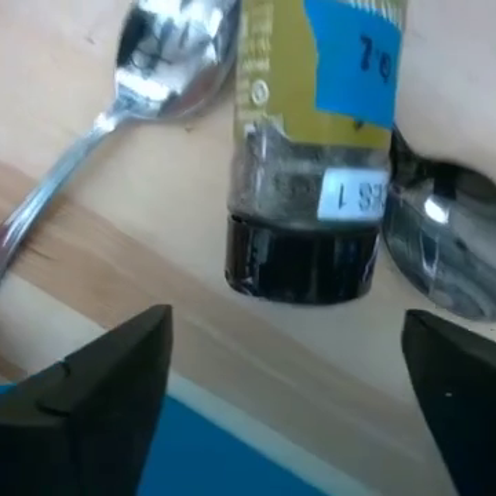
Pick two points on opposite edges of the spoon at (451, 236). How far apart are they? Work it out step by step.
Real size: about 4.3 cm
Edges: (423, 293), (482, 175)
Apparent size = sqrt((482 - 423)^2 + (293 - 175)^2) = 132 px
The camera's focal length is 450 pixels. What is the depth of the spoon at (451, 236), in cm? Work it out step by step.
Depth = focal length * real size / apparent size = 450 * 4.3 / 132 = 14.7 cm
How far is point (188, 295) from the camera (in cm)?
16.8
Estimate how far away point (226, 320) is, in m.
0.17
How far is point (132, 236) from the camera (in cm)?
16.8
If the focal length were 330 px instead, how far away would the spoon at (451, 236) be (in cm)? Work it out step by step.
Depth = focal length * real size / apparent size = 330 * 4.3 / 132 = 10.8 cm
